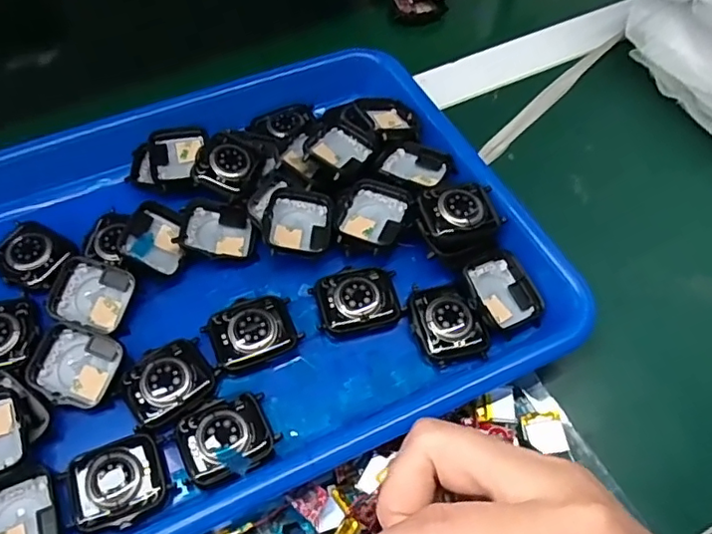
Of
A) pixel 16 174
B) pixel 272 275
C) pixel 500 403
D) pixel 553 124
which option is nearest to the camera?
pixel 500 403

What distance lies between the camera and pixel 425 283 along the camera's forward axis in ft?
1.06

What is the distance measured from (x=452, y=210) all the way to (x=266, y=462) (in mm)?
163

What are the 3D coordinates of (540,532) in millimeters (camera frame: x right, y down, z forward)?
(51, 74, 164)

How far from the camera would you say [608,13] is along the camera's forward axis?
1.524ft

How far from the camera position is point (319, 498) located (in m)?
0.26

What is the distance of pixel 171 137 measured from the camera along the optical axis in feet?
1.17

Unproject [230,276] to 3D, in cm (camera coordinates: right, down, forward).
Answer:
(-7.1, 0.5, 32.0)

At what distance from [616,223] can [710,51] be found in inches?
5.56

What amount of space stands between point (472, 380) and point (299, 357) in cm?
8.9

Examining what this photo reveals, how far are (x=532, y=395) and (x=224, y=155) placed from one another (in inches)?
8.47

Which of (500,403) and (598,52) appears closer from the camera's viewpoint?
(500,403)

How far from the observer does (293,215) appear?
0.33 metres

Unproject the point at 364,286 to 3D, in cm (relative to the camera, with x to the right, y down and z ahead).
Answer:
(0.5, 1.0, 31.0)

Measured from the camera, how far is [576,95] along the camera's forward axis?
42.7cm

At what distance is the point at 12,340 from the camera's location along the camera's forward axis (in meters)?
0.28

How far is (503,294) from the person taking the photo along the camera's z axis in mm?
324

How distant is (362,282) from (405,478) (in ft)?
0.45

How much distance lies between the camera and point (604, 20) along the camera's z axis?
467 millimetres

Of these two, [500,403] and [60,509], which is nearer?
[60,509]

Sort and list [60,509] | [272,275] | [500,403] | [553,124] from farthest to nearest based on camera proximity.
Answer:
1. [553,124]
2. [272,275]
3. [500,403]
4. [60,509]

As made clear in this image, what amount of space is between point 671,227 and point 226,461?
0.30 meters

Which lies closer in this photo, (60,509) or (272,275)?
(60,509)
